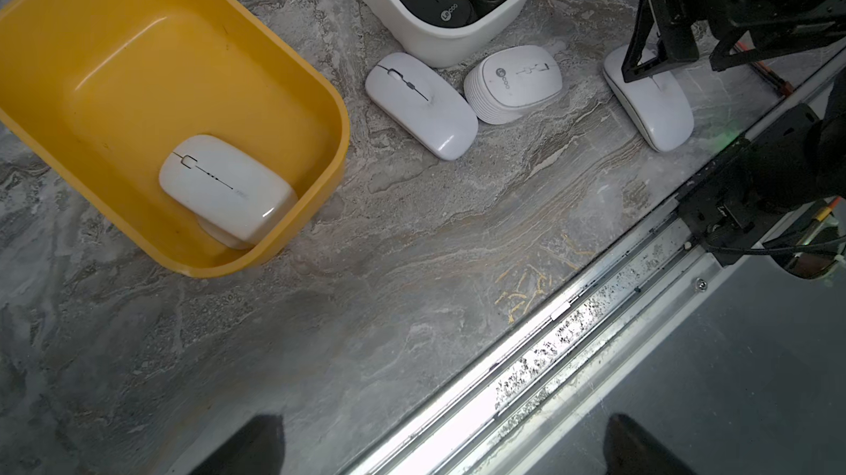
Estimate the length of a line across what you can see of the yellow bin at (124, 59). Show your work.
True size ≈ 16.4 cm
Edges: (82, 193), (248, 11)
Size in pixels = √((248 - 82)² + (193 - 11)²) = 246 px
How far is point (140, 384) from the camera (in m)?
0.274
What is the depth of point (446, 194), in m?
0.333
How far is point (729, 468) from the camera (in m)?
0.313
